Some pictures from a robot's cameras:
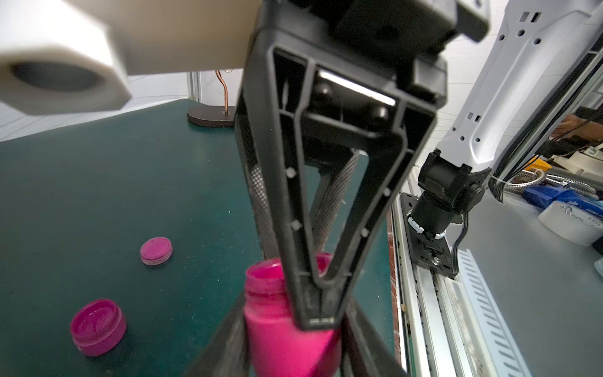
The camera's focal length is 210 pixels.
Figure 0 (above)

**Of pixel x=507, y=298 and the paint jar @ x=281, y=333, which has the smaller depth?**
The paint jar @ x=281, y=333

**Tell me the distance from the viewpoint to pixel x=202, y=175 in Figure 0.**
About 414 mm

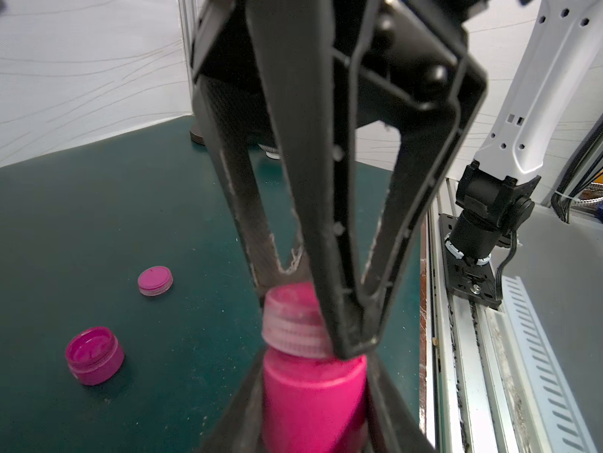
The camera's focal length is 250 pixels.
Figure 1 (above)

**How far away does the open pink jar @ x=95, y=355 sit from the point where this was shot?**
About 225 mm

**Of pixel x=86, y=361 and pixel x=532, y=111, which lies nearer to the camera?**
Pixel x=86, y=361

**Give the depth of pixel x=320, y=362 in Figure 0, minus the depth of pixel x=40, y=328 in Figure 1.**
-189 mm

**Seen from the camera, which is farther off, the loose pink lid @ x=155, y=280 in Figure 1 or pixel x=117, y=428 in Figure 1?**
The loose pink lid @ x=155, y=280 in Figure 1

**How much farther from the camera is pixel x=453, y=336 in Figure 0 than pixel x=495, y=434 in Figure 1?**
42 mm

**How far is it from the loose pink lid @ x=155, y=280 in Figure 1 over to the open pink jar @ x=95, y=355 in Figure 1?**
About 89 mm

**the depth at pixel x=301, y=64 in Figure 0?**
About 59 mm

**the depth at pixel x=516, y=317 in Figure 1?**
About 316 mm

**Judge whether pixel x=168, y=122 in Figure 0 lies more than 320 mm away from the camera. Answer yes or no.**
Yes

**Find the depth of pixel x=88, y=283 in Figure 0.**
About 228 mm

